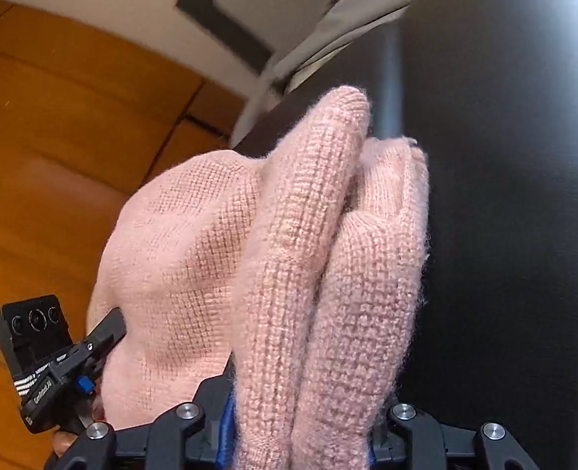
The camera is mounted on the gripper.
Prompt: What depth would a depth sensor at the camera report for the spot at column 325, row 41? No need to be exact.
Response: 65 cm.

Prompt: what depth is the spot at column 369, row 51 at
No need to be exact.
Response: 33 cm from the camera.

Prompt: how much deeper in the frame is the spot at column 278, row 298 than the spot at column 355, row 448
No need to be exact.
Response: The gap is 2 cm.

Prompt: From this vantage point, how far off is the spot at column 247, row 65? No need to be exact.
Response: 102 cm from the camera.

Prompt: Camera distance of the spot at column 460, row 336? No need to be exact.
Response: The spot at column 460, row 336 sits about 12 cm away.

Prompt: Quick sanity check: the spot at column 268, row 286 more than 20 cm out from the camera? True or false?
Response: False

